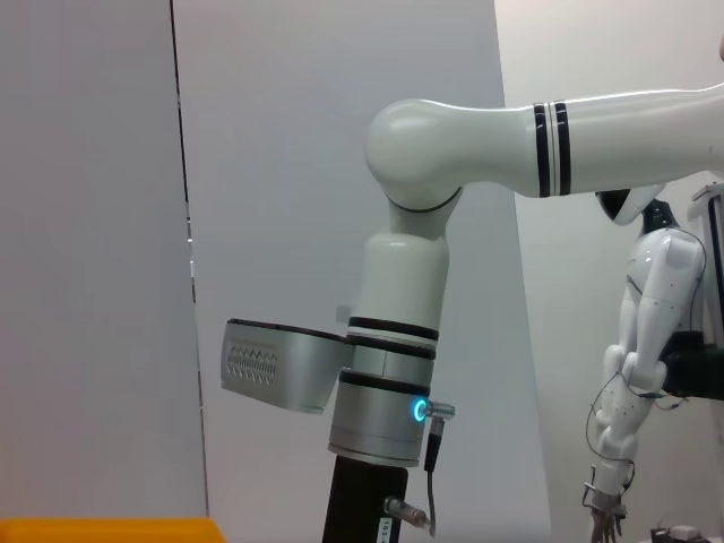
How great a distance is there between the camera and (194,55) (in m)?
0.89

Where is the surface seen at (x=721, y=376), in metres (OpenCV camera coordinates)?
(0.947, 0.263, 1.798)

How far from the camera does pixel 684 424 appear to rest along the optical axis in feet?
7.67

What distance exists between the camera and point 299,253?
839mm

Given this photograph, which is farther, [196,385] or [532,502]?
[196,385]

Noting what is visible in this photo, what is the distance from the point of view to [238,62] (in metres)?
0.88

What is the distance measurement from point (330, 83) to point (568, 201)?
179.4cm

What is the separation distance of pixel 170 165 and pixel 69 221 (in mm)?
153

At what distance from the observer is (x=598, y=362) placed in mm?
2399

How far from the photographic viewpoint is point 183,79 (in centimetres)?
89.1

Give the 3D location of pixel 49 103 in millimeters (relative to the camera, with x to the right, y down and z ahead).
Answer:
(-323, -182, 739)

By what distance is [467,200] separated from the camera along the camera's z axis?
788 mm

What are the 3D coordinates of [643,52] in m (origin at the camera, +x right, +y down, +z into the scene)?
(1.003, -0.772, 2.419)

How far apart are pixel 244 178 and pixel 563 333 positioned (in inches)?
71.53

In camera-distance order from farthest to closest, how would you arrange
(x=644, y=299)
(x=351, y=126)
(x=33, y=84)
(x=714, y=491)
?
(x=714, y=491), (x=644, y=299), (x=351, y=126), (x=33, y=84)

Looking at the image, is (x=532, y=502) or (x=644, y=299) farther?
(x=644, y=299)

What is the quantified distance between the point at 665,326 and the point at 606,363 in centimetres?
41.2

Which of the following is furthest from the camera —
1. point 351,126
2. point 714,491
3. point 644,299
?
point 714,491

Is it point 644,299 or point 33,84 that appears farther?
point 644,299

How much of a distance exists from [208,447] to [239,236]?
264 millimetres

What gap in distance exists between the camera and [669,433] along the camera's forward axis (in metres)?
2.35

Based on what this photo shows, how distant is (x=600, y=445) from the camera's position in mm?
1880

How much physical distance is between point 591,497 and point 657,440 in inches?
22.86
